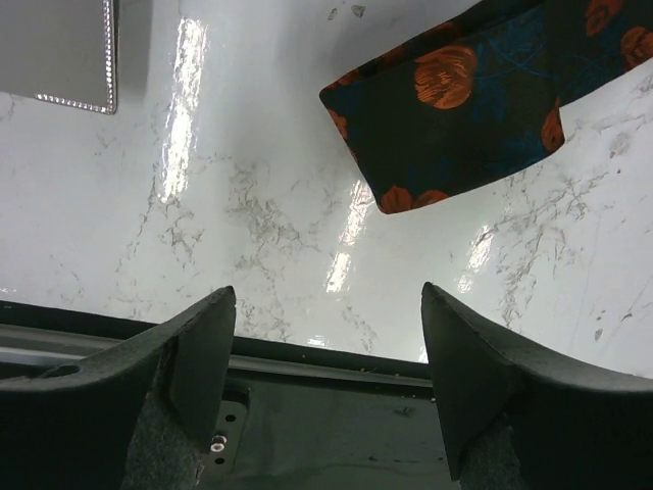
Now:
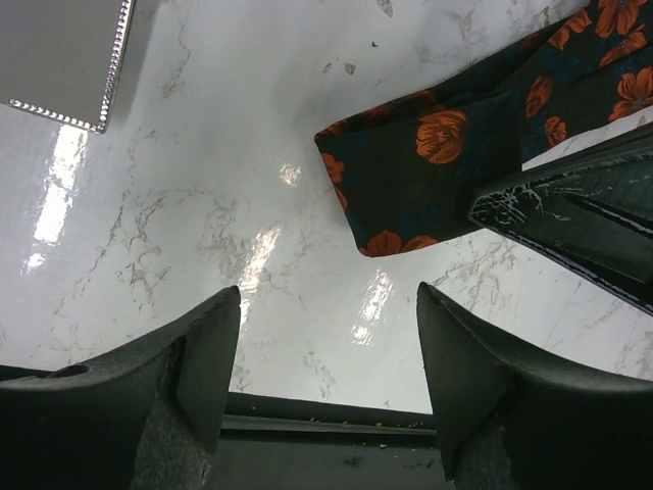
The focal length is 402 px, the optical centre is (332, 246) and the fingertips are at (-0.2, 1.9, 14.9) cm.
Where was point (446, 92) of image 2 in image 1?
[475, 20]
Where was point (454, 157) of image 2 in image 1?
[464, 99]
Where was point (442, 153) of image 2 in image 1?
[449, 96]
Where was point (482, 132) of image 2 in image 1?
[494, 66]
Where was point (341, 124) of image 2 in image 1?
[352, 74]
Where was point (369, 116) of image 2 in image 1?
[384, 61]
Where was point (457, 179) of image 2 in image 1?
[473, 123]
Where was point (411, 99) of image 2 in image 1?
[430, 35]
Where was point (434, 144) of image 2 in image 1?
[437, 87]
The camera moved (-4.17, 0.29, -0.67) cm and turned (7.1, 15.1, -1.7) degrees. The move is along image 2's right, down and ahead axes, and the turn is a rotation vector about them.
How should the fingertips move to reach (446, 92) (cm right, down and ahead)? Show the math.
Match in image 1: (475, 20)
Lens distortion: small
Corrected for the turn = (475, 20) rotated by (-7.1, -15.1, 1.7) degrees = (364, 94)
Shift in x = 364 - 446 = -82 px
Pixels from centre = 364 - 332 = 32 px
Depth = (focal length * move right - pixels from centre * move ahead) / shift = (402 * (-4.17) - 32 * (-0.67)) / (-82) = (-1676.34 - (-21.44)) / (-82) = -1654.9 / (-82) = 20.2 cm
Right of the camera = (x - centre x) * depth / focal length = (446 - 332) * 20.2 / 402 = 5.7 cm
Down from the camera = (y - centre y) * depth / focal length = (92 - 246) * 20.2 / 402 = -7.7 cm
From the fingertips = (right, down, depth) - fingertips = (5.7, -7.7, 20.2) - (-0.2, 1.9, 14.9) = (5.9, -9.6, 5.3) cm
Between the fingers? no
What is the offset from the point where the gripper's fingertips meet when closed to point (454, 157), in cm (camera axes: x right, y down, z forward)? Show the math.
Match in image 1: (464, 99)
Lens distortion: small
Corrected for the turn = (464, 99) rotated by (-7.1, -15.1, 1.7) degrees = (354, 161)
Shift in x = 354 - 454 = -100 px
Pixels from centre = 354 - 332 = 22 px
Depth = (focal length * move right - pixels from centre * move ahead) / shift = (402 * (-4.17) - 22 * (-0.67)) / (-100) = (-1676.34 - (-14.74)) / (-100) = -1661.6 / (-100) = 16.6 cm
Right of the camera = (x - centre x) * depth / focal length = (454 - 332) * 16.6 / 402 = 5.0 cm
Down from the camera = (y - centre y) * depth / focal length = (157 - 246) * 16.6 / 402 = -3.7 cm
From the fingertips = (right, down, depth) - fingertips = (5.0, -3.7, 16.6) - (-0.2, 1.9, 14.9) = (5.2, -5.6, 1.7) cm
Between the fingers? no
